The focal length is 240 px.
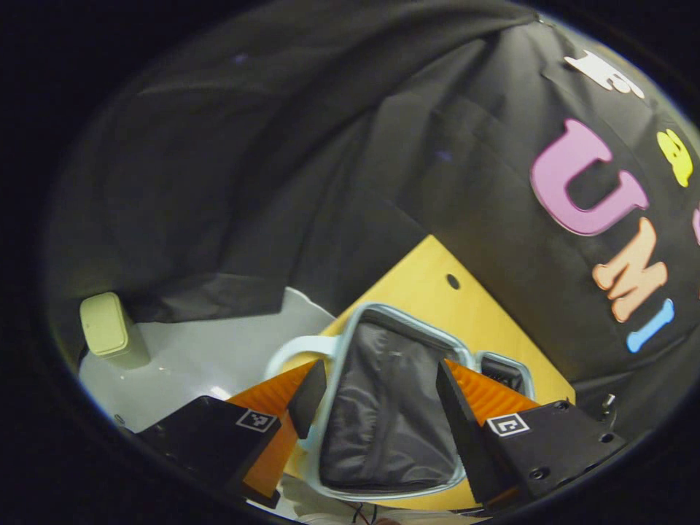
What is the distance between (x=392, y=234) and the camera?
776 mm

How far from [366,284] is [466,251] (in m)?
0.441

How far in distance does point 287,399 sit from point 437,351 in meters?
0.304

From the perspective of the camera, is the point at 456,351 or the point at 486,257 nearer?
the point at 456,351

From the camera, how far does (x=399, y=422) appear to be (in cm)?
21.9

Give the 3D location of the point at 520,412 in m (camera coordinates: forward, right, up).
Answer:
(0.050, 0.059, -0.063)

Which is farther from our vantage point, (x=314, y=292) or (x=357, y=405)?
(x=314, y=292)

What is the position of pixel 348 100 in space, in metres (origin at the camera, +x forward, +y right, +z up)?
(0.461, -0.027, 0.465)

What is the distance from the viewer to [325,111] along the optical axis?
46.2cm

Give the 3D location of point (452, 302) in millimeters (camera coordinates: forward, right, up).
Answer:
(523, 249, -113)

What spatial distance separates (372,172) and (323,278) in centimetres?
56.6

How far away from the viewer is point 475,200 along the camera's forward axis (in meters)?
0.559

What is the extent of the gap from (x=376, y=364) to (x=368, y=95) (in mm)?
683

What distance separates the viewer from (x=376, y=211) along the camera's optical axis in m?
0.755

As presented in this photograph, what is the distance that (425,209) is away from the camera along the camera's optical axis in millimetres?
674

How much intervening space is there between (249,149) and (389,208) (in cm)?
47.4

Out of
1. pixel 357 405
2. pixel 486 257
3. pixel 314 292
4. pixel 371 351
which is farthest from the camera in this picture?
pixel 314 292

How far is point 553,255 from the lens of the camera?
0.462 metres

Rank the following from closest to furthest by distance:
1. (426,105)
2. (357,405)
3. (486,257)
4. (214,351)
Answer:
(357,405) → (426,105) → (486,257) → (214,351)

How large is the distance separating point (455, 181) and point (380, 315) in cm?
49.7

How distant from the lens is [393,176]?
2.179 feet

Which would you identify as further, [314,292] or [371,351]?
[314,292]

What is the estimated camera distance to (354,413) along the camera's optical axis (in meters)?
0.212
